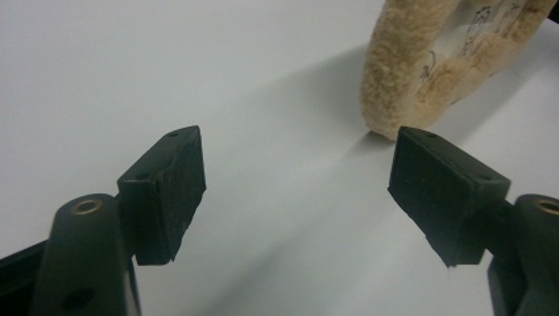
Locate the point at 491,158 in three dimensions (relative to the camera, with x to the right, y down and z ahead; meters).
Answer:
(0.172, 0.000, 0.231)

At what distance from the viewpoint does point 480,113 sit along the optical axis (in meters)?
0.265

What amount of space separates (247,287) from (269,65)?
17.4 cm

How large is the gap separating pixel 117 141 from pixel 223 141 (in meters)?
0.061

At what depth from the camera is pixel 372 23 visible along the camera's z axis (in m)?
0.326

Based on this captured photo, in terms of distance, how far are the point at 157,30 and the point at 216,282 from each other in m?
0.204

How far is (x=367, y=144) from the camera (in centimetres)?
21.0

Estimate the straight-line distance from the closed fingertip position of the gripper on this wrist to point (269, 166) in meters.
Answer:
0.074

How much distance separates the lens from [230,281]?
0.136 metres

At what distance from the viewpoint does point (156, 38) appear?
8.96 inches

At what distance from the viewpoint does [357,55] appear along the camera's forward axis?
278mm

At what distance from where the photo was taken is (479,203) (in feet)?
0.242

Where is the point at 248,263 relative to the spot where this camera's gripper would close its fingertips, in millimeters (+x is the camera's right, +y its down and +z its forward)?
(-20, 57, 35)

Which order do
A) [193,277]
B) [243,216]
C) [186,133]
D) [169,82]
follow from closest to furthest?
[186,133] → [193,277] → [243,216] → [169,82]

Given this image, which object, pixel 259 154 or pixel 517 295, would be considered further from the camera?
pixel 259 154

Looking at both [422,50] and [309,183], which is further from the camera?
[309,183]

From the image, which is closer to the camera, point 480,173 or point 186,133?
point 480,173

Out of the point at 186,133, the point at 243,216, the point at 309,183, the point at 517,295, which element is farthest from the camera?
the point at 309,183

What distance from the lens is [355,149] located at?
204 mm

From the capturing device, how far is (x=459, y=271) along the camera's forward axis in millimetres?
165

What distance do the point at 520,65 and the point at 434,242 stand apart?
0.381 meters

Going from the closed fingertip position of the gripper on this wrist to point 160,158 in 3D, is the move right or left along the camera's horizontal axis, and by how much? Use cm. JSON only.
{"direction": "left", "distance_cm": 3.9}

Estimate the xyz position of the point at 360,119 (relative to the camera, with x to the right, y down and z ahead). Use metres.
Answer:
(0.064, -0.031, 0.225)

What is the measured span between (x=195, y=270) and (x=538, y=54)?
19.13 inches

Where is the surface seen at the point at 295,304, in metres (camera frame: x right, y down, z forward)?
(0.008, 0.070, 0.136)

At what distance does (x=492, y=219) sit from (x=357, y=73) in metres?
0.211

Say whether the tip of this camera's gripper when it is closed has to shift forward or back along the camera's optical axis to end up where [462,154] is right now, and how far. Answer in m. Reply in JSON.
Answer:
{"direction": "back", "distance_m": 0.022}
